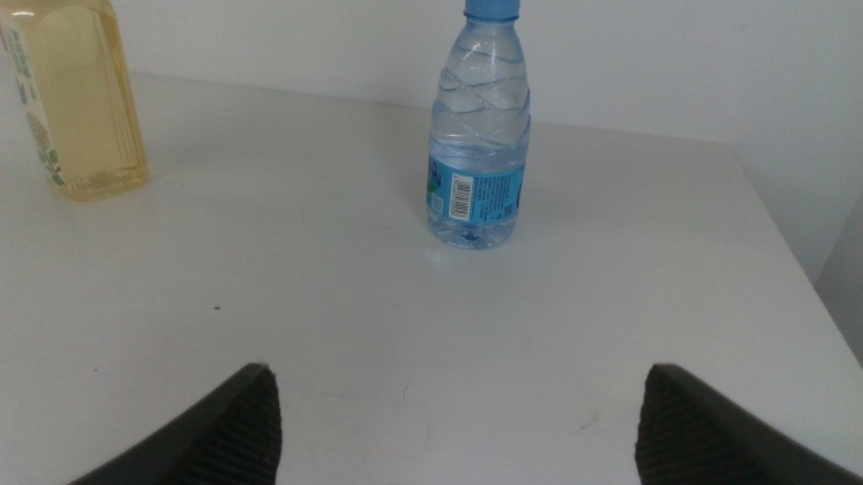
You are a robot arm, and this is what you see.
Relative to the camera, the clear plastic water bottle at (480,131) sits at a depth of 378 millimetres.
